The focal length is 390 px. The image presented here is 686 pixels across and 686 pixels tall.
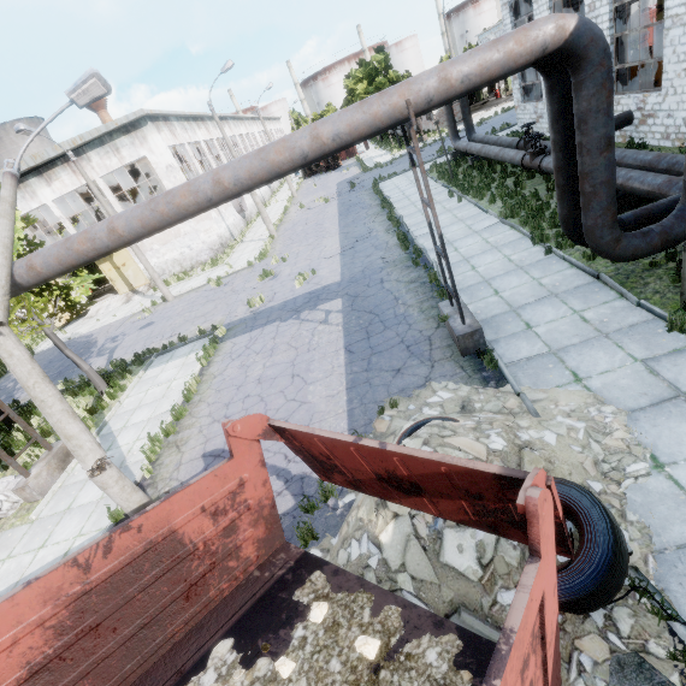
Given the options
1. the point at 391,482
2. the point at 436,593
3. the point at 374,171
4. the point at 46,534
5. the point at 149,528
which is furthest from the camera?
the point at 374,171

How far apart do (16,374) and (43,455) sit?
19.6 feet

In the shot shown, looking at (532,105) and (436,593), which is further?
(532,105)

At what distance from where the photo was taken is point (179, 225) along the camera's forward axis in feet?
93.4

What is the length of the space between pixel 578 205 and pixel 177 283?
25977mm

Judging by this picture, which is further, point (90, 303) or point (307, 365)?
point (90, 303)

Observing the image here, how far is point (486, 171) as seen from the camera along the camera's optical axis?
1983cm

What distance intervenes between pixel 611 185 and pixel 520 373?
377 cm

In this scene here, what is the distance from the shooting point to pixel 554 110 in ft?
23.9

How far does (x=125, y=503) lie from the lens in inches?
319

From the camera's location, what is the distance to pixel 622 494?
4.93 metres

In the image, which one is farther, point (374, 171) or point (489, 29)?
point (489, 29)

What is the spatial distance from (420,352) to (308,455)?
5.44m

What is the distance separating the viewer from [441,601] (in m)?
4.37

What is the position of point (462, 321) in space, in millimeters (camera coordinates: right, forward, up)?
(2669, 8521, 464)

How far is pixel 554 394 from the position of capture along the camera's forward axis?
670cm

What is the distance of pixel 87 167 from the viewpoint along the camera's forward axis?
26488 mm

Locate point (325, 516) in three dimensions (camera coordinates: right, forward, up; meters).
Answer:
(-0.29, 6.43, -2.92)

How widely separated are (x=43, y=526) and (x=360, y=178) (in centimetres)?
3430

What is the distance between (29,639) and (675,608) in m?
5.81

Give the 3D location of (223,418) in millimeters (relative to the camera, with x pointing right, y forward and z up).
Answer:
(-3229, 10448, -2040)

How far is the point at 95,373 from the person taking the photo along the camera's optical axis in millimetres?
14976

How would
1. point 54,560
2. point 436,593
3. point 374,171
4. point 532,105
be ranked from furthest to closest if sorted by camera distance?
point 374,171 → point 532,105 → point 54,560 → point 436,593
